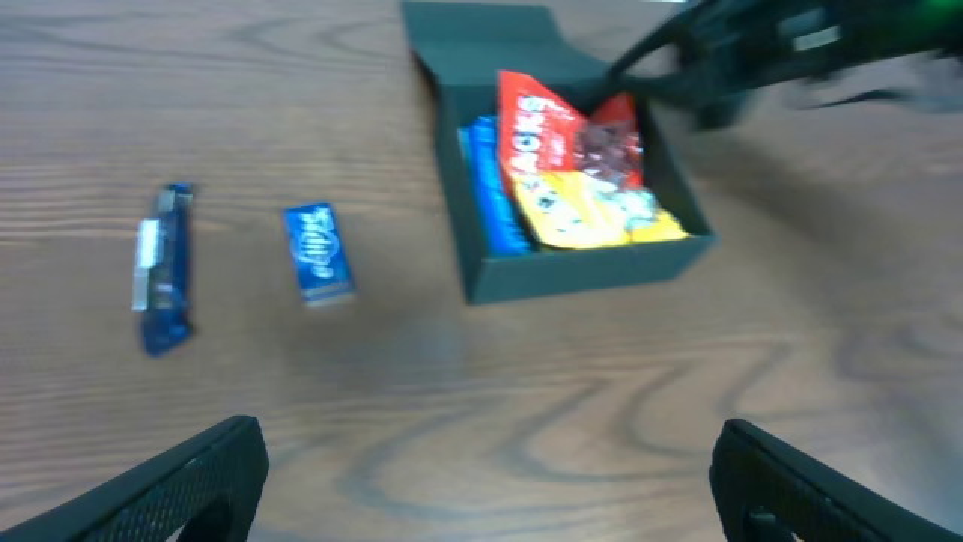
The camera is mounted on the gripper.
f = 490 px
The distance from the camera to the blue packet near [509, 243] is 39.0 centimetres.
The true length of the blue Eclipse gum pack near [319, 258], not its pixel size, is 8.3 centimetres.
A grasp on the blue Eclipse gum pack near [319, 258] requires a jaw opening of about 3.9 centimetres.
